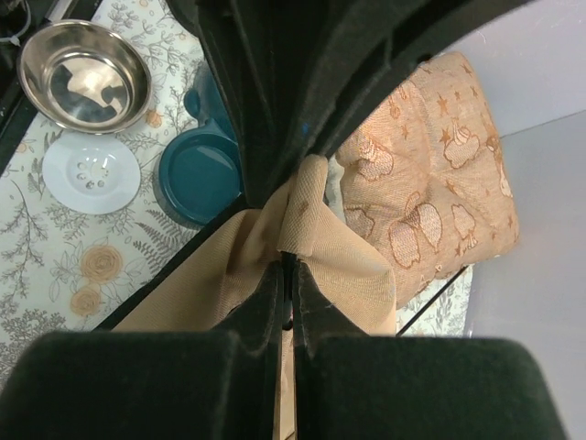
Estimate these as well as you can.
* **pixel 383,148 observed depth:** 17.0 in
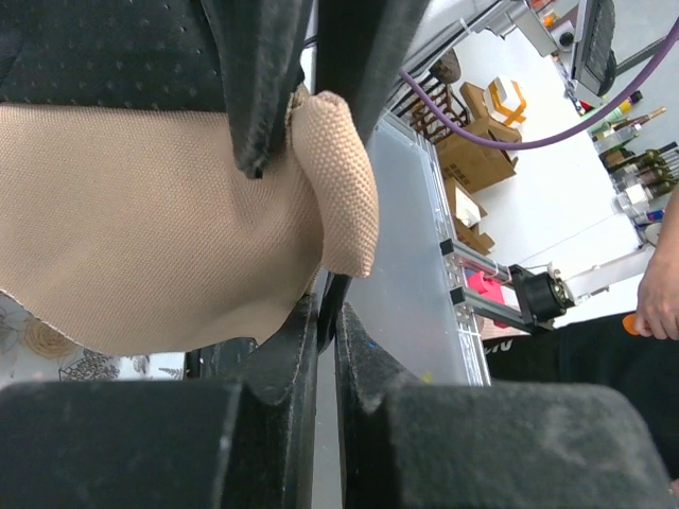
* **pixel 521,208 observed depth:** 87.1 in
